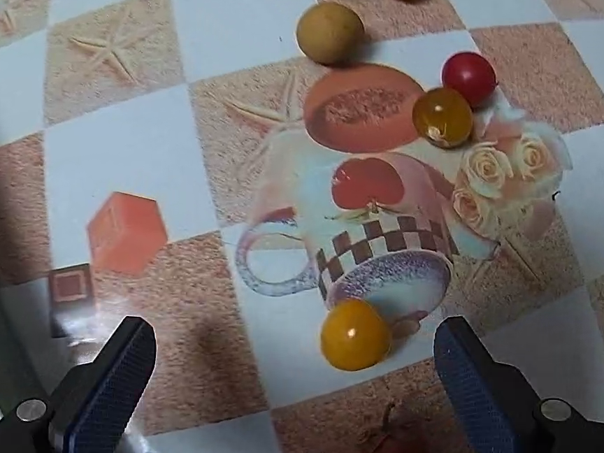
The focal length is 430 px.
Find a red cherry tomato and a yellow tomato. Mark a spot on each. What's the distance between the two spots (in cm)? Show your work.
Red cherry tomato: at (467, 70), depth ≈ 15.1 cm
Yellow tomato: at (354, 333), depth ≈ 12.0 cm
Gap in the image plane ≈ 10.1 cm
Depth gap = 15.1 − 12.0 = 3.1 cm
Distance = √(gap in the image plane² + depth gap²) = √(10.1² + 3.1²) = 10.6 cm
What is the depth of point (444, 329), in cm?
10.6
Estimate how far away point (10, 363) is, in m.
0.114
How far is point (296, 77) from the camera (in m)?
0.169
